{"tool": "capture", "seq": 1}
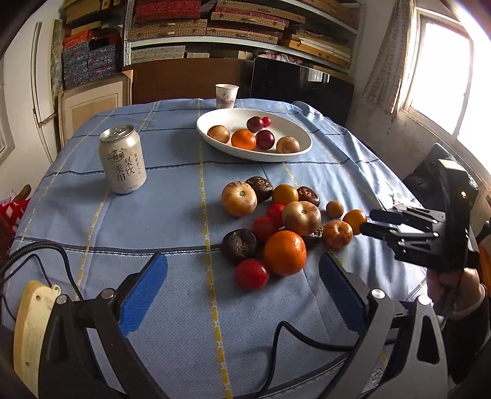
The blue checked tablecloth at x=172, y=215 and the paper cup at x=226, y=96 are 17 in apart.
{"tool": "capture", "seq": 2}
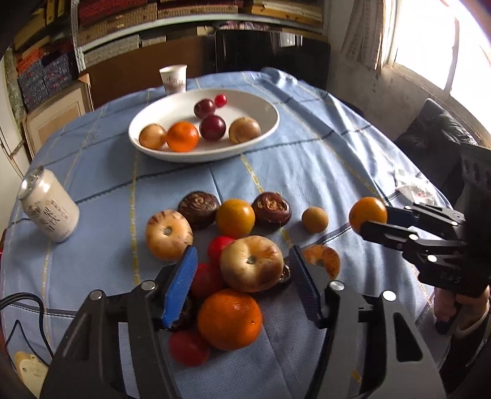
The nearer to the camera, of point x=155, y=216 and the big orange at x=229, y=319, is the big orange at x=229, y=319.
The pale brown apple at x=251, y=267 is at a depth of 5 in.
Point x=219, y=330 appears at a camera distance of 4 in.
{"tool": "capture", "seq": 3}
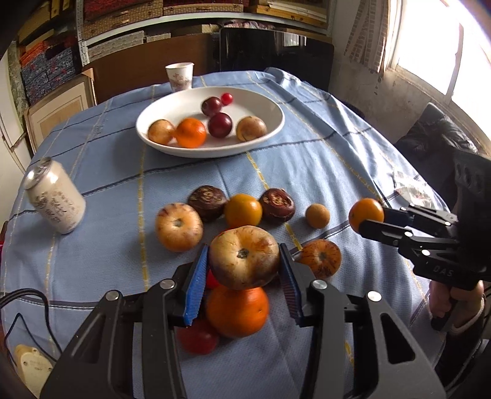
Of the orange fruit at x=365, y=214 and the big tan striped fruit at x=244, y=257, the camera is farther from the orange fruit.
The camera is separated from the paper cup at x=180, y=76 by 15 in.
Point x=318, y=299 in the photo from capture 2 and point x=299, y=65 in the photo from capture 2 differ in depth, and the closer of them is point x=318, y=299 in the photo from capture 2.
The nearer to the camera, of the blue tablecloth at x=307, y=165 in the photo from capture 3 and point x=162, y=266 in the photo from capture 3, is point x=162, y=266 in the photo from capture 3.
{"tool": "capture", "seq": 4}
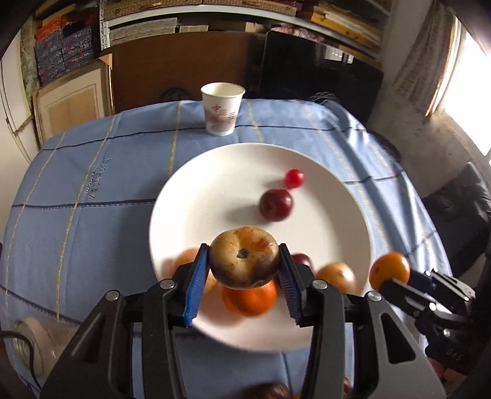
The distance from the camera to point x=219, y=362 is 5 in.
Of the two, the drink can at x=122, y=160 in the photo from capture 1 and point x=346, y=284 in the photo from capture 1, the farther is the drink can at x=122, y=160 in the photo from capture 1.
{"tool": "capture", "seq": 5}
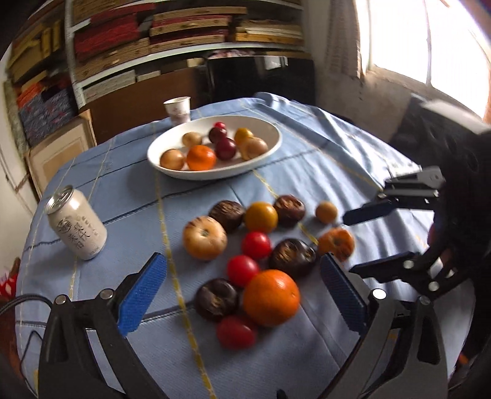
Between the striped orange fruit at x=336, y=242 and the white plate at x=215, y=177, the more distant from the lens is the white plate.
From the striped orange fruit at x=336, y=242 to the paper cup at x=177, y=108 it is 19 in.
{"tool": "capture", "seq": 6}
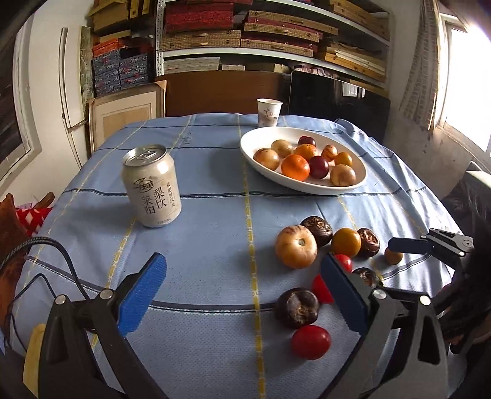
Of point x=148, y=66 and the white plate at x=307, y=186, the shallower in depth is the white plate at x=307, y=186.
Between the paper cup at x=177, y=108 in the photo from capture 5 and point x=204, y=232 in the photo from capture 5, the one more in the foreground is point x=204, y=232 in the photo from capture 5.
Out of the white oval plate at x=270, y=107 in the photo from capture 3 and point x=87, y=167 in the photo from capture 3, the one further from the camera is the white oval plate at x=270, y=107 in the photo from capture 3.
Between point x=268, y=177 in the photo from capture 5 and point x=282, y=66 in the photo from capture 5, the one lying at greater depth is point x=282, y=66 in the photo from capture 5.
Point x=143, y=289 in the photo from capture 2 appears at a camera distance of 3 in.
